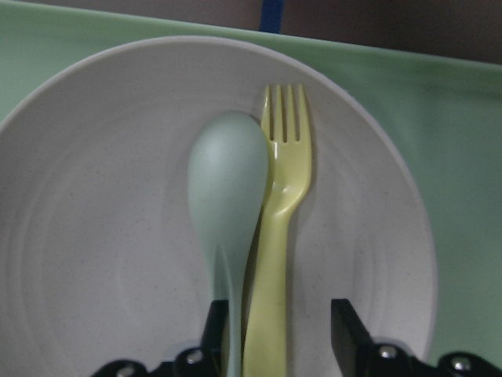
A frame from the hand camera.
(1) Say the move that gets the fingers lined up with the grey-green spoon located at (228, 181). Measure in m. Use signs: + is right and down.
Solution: -0.023, -0.061
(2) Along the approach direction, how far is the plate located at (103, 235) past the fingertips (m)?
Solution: 0.017
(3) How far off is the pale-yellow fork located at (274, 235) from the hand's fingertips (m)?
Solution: 0.038
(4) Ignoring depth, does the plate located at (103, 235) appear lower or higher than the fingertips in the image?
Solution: higher
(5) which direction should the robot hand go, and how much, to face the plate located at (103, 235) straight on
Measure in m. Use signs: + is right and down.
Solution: -0.084, -0.034
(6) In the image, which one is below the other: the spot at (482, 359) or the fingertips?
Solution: the spot at (482, 359)
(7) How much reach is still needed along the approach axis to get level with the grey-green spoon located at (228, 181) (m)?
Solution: 0.010
